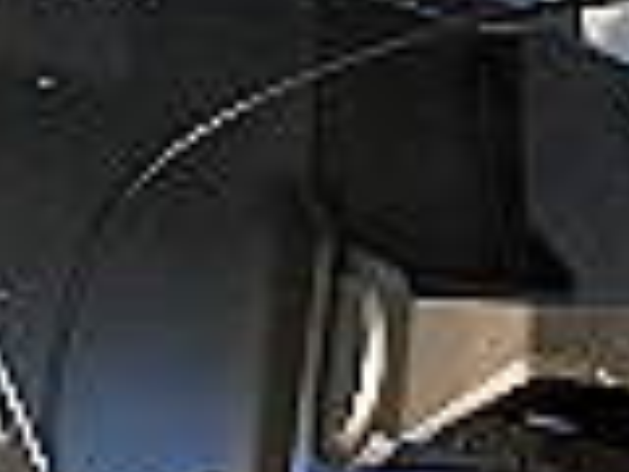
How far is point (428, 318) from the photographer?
36.7 centimetres

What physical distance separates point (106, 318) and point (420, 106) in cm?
32.1

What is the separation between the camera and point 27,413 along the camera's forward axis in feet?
1.275

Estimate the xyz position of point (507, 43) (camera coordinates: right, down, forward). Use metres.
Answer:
(0.171, -0.172, 0.623)

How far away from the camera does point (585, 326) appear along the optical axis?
292 millimetres

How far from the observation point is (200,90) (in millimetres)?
472

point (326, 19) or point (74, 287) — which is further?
point (326, 19)

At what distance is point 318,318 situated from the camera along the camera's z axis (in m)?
0.435

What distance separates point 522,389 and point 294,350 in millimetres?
155

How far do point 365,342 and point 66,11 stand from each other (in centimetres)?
27.7

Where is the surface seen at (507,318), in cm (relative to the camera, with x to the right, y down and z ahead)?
(8.9, 3.8, 32.7)

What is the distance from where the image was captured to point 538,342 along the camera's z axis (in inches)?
12.26

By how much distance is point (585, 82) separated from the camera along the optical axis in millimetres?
638

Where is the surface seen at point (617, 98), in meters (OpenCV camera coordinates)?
(0.281, -0.128, 0.651)

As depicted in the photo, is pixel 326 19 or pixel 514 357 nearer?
pixel 514 357

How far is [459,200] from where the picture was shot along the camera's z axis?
587 mm

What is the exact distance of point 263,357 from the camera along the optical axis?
1.473 feet

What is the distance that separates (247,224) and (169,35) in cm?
13.8

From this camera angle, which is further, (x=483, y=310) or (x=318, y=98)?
(x=318, y=98)

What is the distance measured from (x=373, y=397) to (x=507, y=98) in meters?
0.334

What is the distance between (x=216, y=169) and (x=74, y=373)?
0.508 ft
